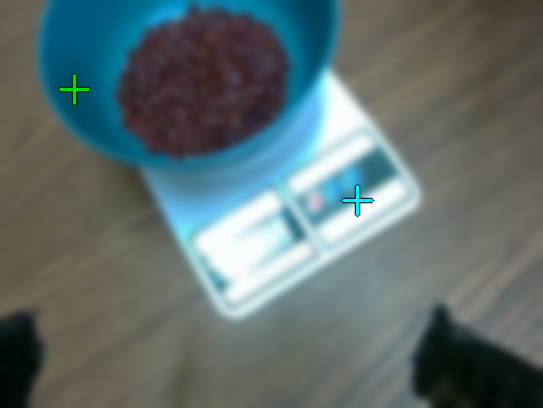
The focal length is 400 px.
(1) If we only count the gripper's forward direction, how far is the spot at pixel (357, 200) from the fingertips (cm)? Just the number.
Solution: 16.3
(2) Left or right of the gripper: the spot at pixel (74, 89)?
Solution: left
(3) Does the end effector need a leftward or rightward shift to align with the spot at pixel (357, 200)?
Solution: right
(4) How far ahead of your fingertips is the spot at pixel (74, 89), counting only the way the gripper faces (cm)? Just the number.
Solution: 17.2
